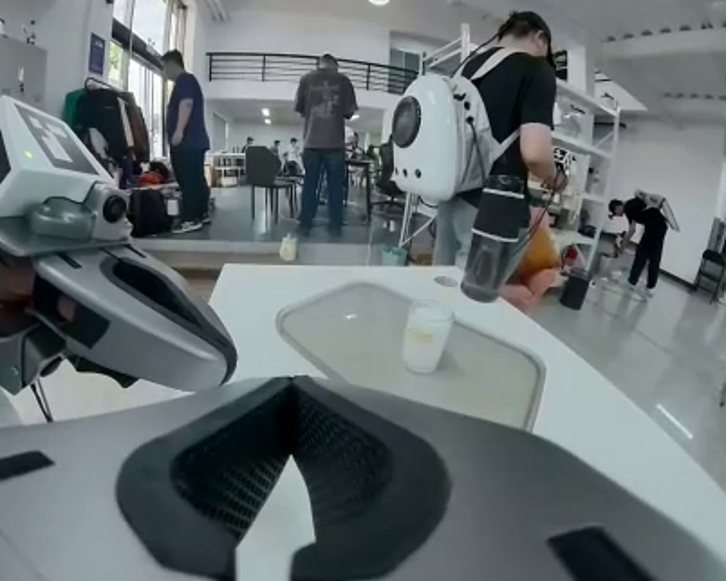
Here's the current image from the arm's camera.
Seen from the camera, which is farther off, point 237,208 or point 428,341?
[1] point 237,208
[2] point 428,341
[1]
Seen from the camera, which is farther off, point 313,208 or point 208,295?
[1] point 313,208
[2] point 208,295
[1]
Guess how far point 354,257 is from the lens.
[1] 2.4 m
[2] 4.2 m
[1]
Kindly provide the distance between point 354,257 and point 237,208.
[1] 0.9 m
[2] 1.9 m
[3] 4.2 m
[4] 9.2 m
[2]
In this image, is point 434,64 over 3.8 m away from the camera?
[1] Yes
[2] No
[2]
How far is it from point 428,341 over to point 434,64?
[1] 3.9 m
[2] 2.4 m
[3] 10.9 m
[4] 6.5 m
[2]
